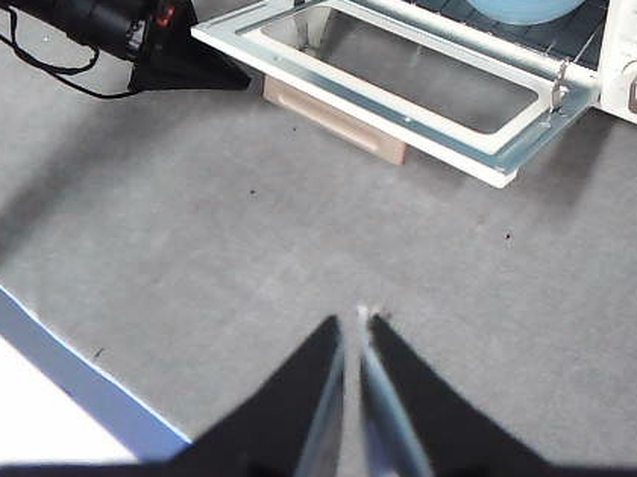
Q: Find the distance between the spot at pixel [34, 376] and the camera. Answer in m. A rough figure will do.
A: About 0.55 m.
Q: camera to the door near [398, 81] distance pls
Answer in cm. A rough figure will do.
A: Depth: 61 cm.
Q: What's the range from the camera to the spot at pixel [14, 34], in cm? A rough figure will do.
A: Roughly 70 cm.
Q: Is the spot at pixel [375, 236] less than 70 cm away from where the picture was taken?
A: yes
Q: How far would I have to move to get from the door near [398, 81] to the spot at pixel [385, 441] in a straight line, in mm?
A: Approximately 546 mm.
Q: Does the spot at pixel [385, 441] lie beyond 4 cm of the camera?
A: yes
